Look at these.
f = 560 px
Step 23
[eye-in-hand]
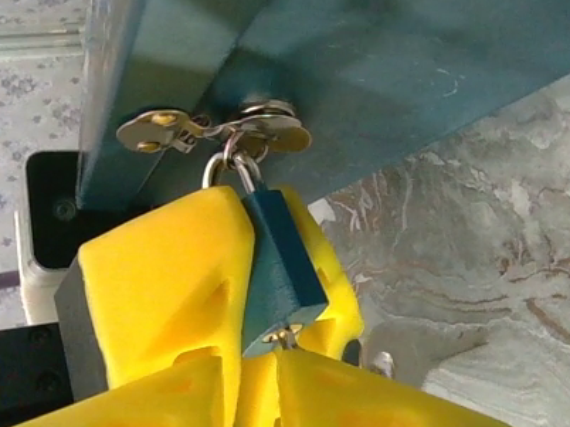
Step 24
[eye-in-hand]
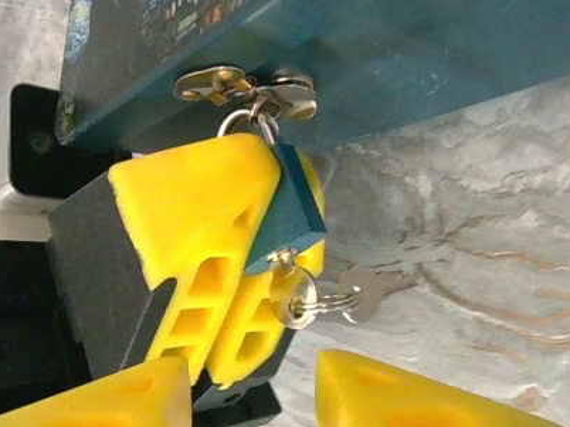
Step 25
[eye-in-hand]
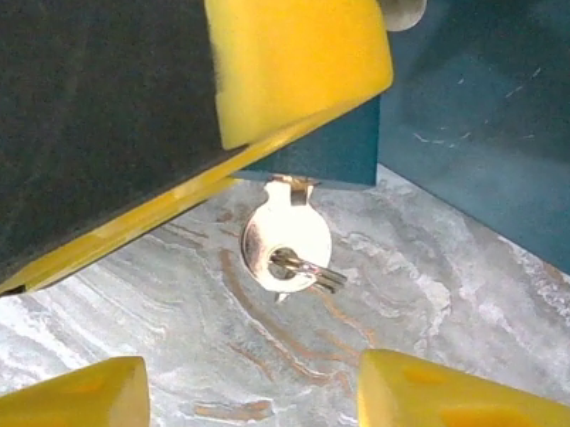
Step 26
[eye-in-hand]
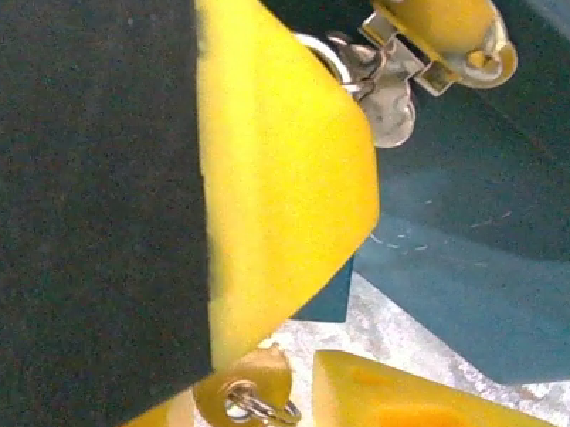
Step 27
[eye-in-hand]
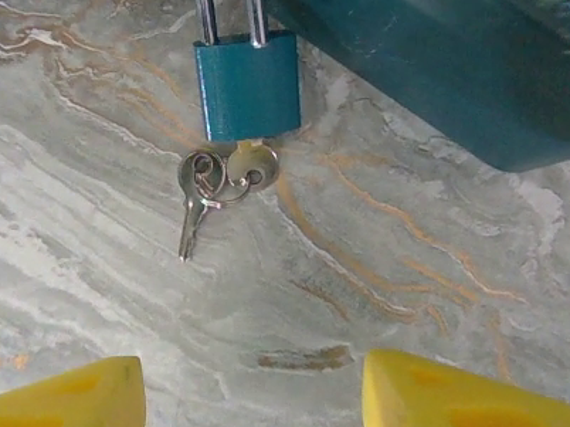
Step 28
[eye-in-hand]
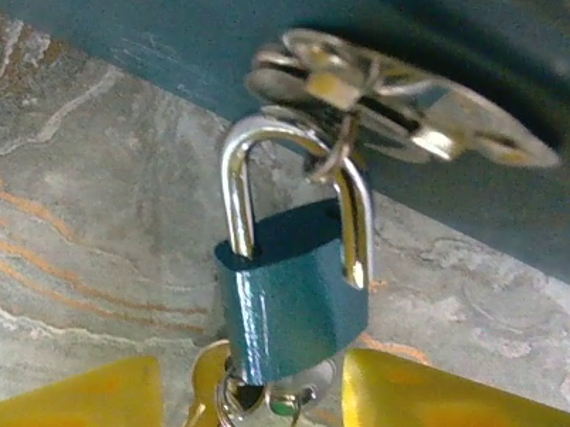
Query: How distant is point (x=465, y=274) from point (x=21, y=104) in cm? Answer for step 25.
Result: roughly 16.4 cm
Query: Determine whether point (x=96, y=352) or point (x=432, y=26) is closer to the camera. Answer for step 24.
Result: point (x=432, y=26)
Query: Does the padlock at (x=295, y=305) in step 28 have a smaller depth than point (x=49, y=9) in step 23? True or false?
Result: true
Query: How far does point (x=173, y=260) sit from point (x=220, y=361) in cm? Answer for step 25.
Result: roughly 3.5 cm
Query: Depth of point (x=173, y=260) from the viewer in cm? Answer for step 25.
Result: roughly 17.9 cm
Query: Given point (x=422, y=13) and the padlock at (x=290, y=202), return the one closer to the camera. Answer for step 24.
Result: point (x=422, y=13)
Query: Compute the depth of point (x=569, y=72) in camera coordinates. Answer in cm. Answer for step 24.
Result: roughly 12.1 cm
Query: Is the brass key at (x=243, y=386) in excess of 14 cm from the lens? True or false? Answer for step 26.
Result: false
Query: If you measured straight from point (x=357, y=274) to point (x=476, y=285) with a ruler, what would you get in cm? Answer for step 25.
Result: roughly 3.9 cm
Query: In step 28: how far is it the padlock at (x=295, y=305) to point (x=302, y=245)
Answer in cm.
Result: roughly 1.0 cm
